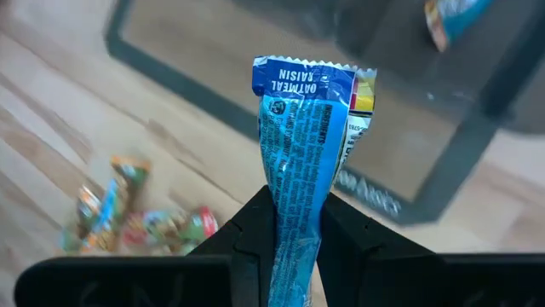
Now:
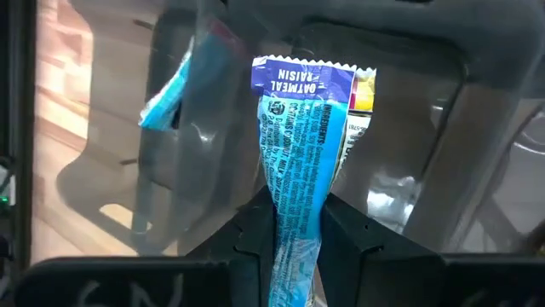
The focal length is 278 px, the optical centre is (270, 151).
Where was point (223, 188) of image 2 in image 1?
out of view
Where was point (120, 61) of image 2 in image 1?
out of view
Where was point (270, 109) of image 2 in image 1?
moved
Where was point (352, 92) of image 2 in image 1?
moved
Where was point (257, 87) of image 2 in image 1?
moved
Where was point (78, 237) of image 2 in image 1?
[41, 43]
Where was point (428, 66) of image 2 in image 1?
out of view
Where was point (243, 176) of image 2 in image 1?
out of view
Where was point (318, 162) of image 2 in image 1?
moved
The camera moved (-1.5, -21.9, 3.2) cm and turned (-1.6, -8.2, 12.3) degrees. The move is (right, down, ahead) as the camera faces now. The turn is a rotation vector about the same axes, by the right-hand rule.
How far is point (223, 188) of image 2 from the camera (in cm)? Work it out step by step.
Same point in image 1: out of view, so can't triangulate
Estimated depth ~ 26.3 cm
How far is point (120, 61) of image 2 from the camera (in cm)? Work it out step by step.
Same point in image 1: out of view, so can't triangulate
Estimated depth ~ 30.8 cm
